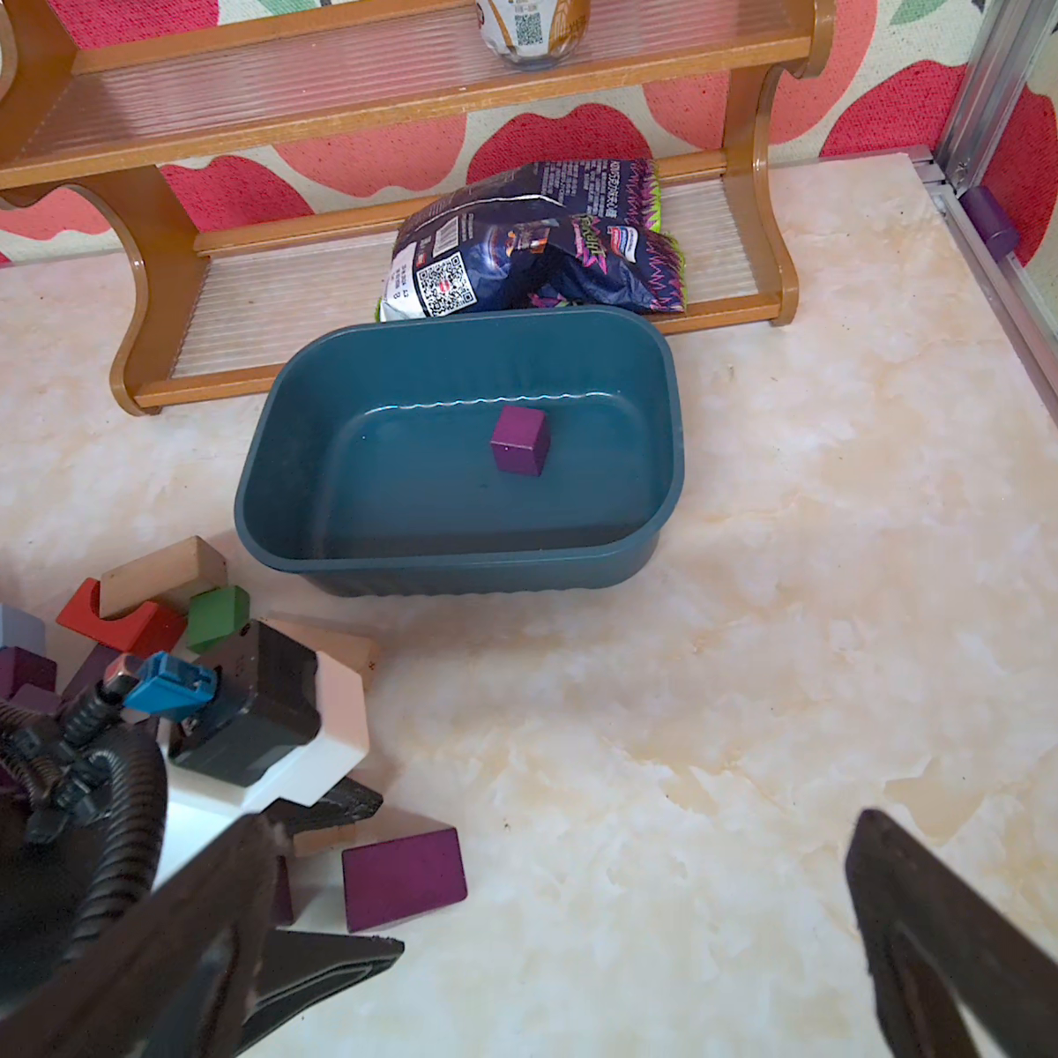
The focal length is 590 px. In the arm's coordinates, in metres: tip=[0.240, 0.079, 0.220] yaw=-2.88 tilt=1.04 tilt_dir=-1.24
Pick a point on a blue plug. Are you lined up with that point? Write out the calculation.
Blue plug: at (168, 685)
Where the gripper would land if it went straight down: (612, 896)
Gap right in the image ≈ -0.130 m
Gap up in the image ≈ 0.048 m
Image right, in the arm's axes = (cos(yaw), sin(yaw)) = (cos(-2.88), sin(-2.88)) = (-0.966, -0.259)
Image up, in the arm's axes = (-sin(yaw), cos(yaw)) = (0.259, -0.966)
Move = gap right × image right + gap up × image up = -0.130 × (-0.966, -0.259) + 0.048 × (0.259, -0.966) = (0.138, -0.013) m
Goal = tip + move = (0.240, 0.079) + (0.138, -0.013) = (0.378, 0.066) m
Distance to move = √(0.138² + (-0.013)²) = 0.139 m
Lined up (within 0.02 m)? 0.139 ≥ 0.02, so no
